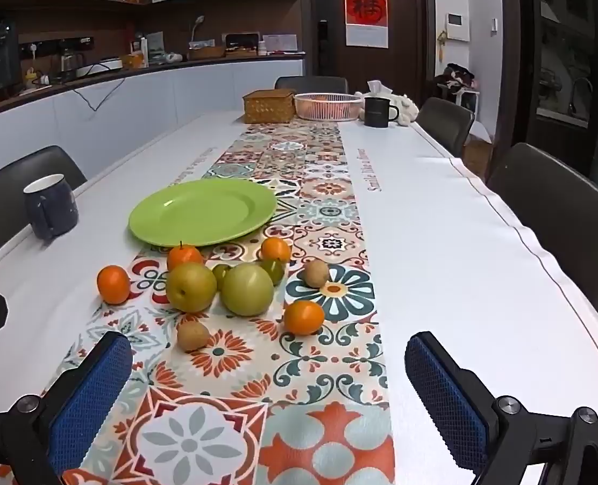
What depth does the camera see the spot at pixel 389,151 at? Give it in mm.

Around 806 mm

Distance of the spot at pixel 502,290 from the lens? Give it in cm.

Around 34.3 cm

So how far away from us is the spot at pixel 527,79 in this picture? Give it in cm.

Around 149.3 cm

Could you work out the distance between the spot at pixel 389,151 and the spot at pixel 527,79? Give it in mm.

Around 1563 mm

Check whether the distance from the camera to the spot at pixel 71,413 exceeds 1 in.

Yes

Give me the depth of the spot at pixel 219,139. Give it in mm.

Around 907 mm

